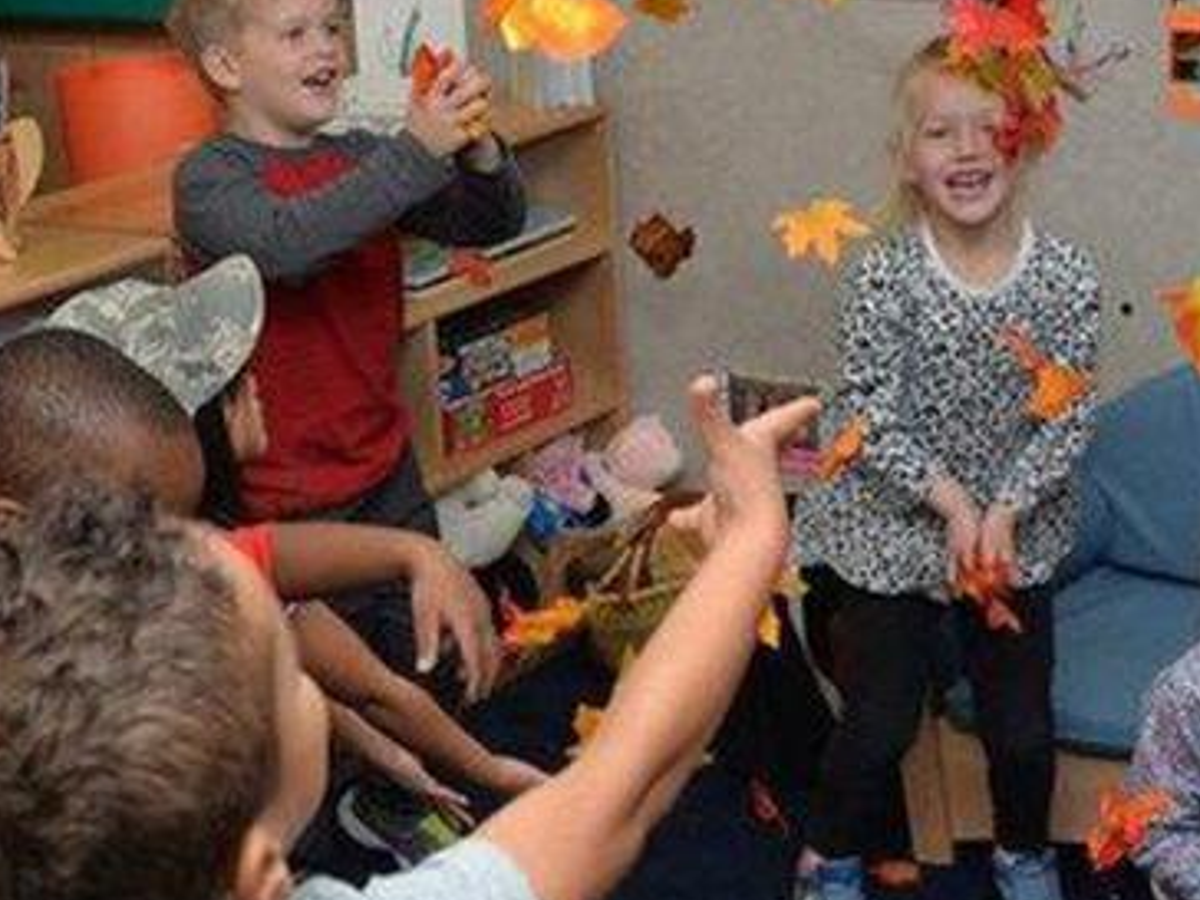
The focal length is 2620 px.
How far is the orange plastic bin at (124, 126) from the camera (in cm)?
399.0
